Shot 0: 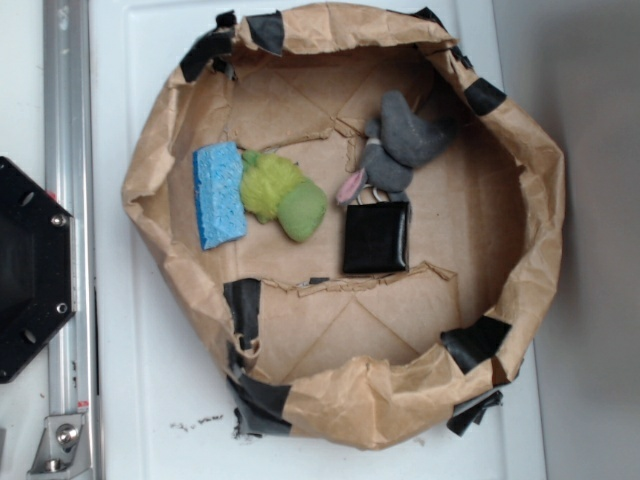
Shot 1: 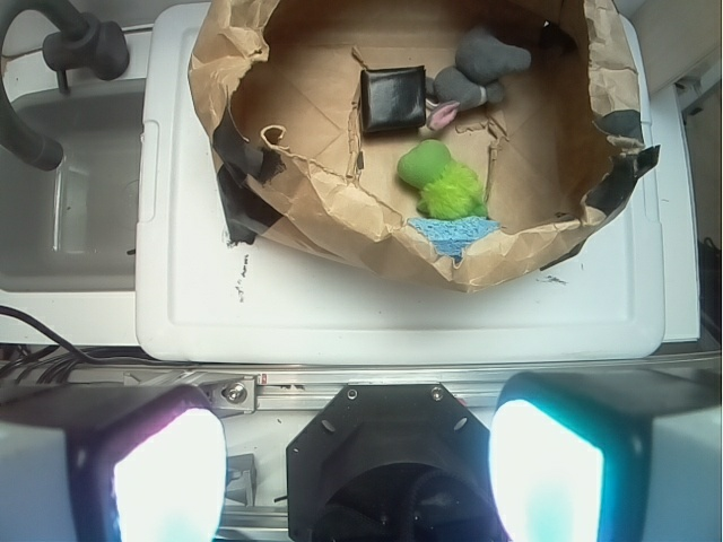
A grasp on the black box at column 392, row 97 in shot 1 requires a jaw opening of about 4.8 cm.
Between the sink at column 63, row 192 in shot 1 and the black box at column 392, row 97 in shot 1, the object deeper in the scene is the sink.
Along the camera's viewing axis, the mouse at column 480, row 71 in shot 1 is 25.4 cm out.
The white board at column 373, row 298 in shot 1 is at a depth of 28.8 cm.
